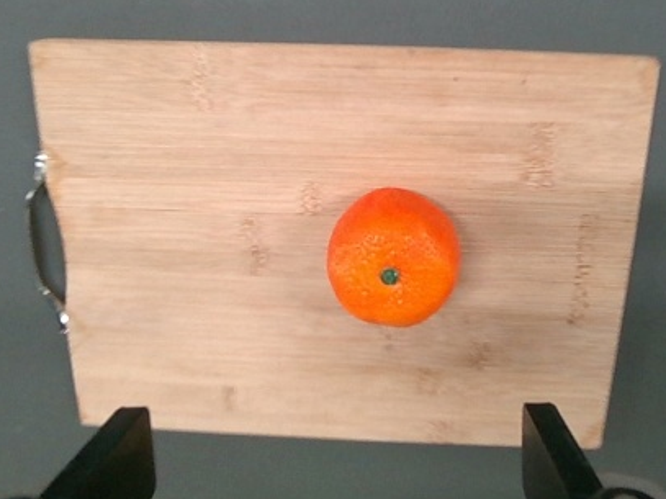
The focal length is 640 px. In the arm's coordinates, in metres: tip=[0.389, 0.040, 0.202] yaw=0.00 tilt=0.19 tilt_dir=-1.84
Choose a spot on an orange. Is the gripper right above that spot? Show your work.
Orange: pixel (395, 256)
Going straight down, the gripper lands at: (372, 256)
Gap right in the picture ≈ 0.011 m
Gap up in the picture ≈ 0.000 m
Picture right, in the arm's axes = (cos(yaw), sin(yaw)) = (cos(0.00), sin(0.00)) = (1.000, 0.000)
Picture up, in the arm's axes = (-sin(yaw), cos(yaw)) = (0.000, 1.000)
Move = gap right * picture right + gap up * picture up = 0.011 * (1.000, 0.000) + 0.000 * (0.000, 1.000) = (0.011, 0.000) m
Goal = tip + move = (0.389, 0.040) + (0.011, 0.000) = (0.400, 0.040) m
Distance to move = sqrt(0.011^2 + 0.000^2) = 0.011 m
Lined up (within 0.02 m)? 0.011 < 0.02, so yes
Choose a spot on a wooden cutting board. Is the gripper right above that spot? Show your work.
Wooden cutting board: pixel (208, 162)
Going straight down, the gripper lands at: (372, 256)
Gap right in the picture ≈ -0.093 m
Gap up in the picture ≈ 0.036 m
Picture right, in the arm's axes = (cos(yaw), sin(yaw)) = (cos(0.00), sin(0.00)) = (1.000, 0.000)
Picture up, in the arm's axes = (-sin(yaw), cos(yaw)) = (0.000, 1.000)
Move = gap right * picture right + gap up * picture up = -0.093 * (1.000, 0.000) + 0.036 * (0.000, 1.000) = (-0.093, 0.036) m
Goal = tip + move = (0.389, 0.040) + (-0.093, 0.036) = (0.296, 0.076) m
Distance to move = sqrt((-0.093)^2 + 0.036^2) = 0.100 m
Lined up (within 0.02 m)? 0.100 >= 0.02, so no
